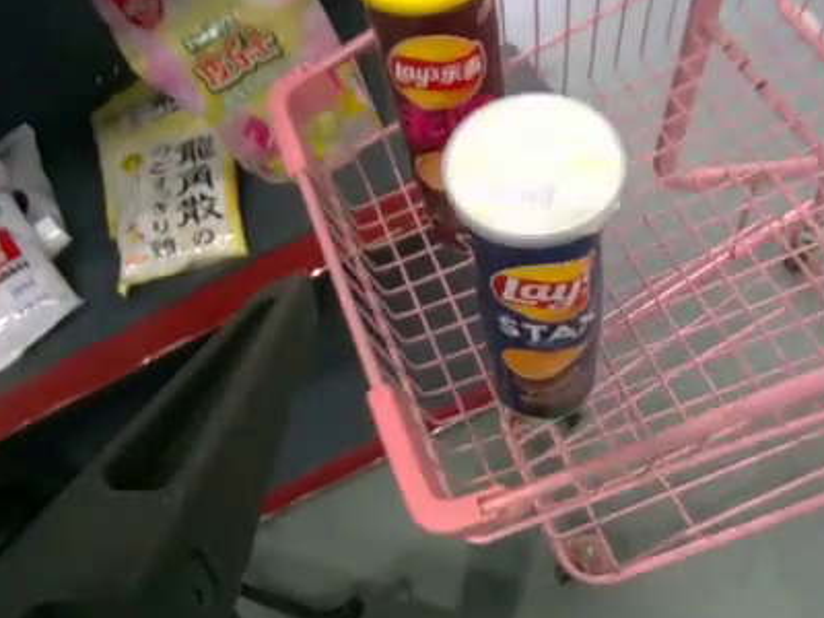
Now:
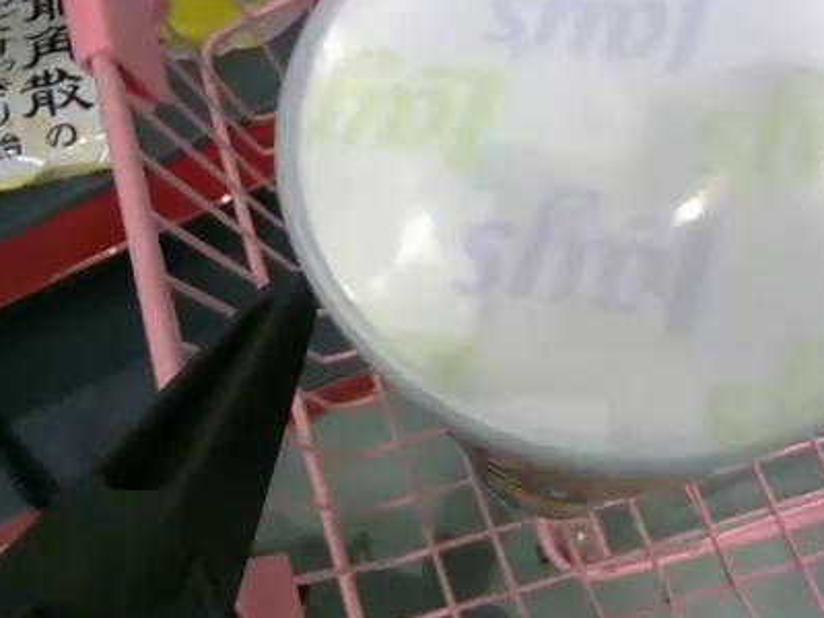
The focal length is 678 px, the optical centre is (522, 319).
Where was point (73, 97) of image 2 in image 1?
[210, 211]
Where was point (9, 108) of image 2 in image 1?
[167, 221]
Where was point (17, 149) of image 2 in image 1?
[173, 248]
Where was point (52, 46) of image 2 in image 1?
[196, 179]
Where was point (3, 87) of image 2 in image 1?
[163, 208]
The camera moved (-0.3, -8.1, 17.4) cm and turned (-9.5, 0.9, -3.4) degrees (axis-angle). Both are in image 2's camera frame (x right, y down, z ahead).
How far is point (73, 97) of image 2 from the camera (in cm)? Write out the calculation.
In image 1: (210, 211)
Lens distortion: small
Corrected for the turn = (210, 211) rotated by (9.5, -0.9, 3.4) degrees = (194, 70)
Parallax in x = 194 − 73 = 121 px
Pixels from centre = 194 − 522 = -328 px
Depth = (focal length × move right − pixels from centre × move ahead) / parallax = (678 × (-0.3) − (-328) × 17.4) / 121 = (-203.4 − (-5707.2)) / 121 = 5503.8 / 121 = 45.5 cm
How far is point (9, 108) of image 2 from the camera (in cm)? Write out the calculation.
In image 1: (167, 221)
Lens distortion: small
Corrected for the turn = (167, 221) rotated by (9.5, -0.9, 3.4) degrees = (148, 78)
Parallax in x = 148 − 9 = 139 px
Pixels from centre = 148 − 522 = -374 px
Depth = (focal length × move right − pixels from centre × move ahead) / parallax = (678 × (-0.3) − (-374) × 17.4) / 139 = (-203.4 − (-6507.6)) / 139 = 6304.2 / 139 = 45.4 cm
